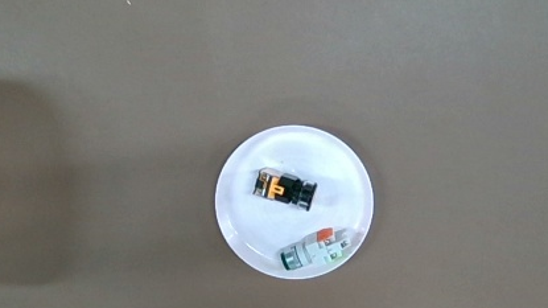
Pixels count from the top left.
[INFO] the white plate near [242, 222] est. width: 186 mm.
